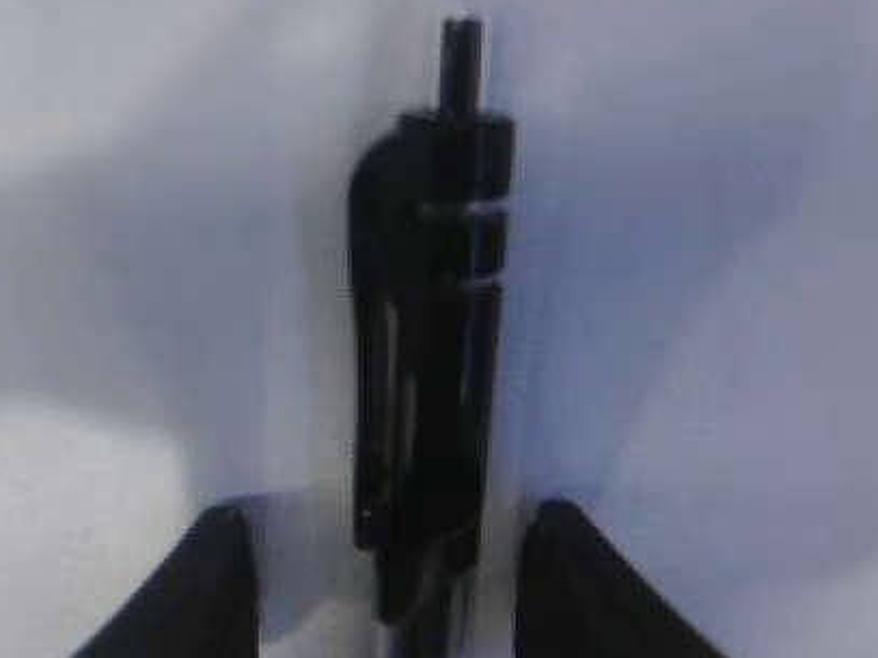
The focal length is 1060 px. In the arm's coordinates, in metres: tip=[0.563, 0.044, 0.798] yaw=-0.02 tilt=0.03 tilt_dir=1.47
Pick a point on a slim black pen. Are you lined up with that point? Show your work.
Slim black pen: at (428, 223)
Going straight down, the gripper lands at: (382, 536)
Gap right in the picture ≈ 0.004 m
Gap up in the picture ≈ 0.039 m
Picture right, in the arm's axes = (cos(yaw), sin(yaw)) = (cos(-0.02), sin(-0.02)) = (1.000, -0.020)
Picture up, in the arm's axes = (-sin(yaw), cos(yaw)) = (0.020, 1.000)
Move = gap right × picture right + gap up × picture up = 0.004 × (1.000, -0.020) + 0.039 × (0.020, 1.000) = (0.005, 0.039) m
New position = tip + move = (0.563, 0.044) + (0.005, 0.039) = (0.568, 0.083) m
Distance to move = √(0.005² + 0.039²) = 0.039 m
Lined up (within 0.02 m)? 0.039 ≥ 0.02, so no
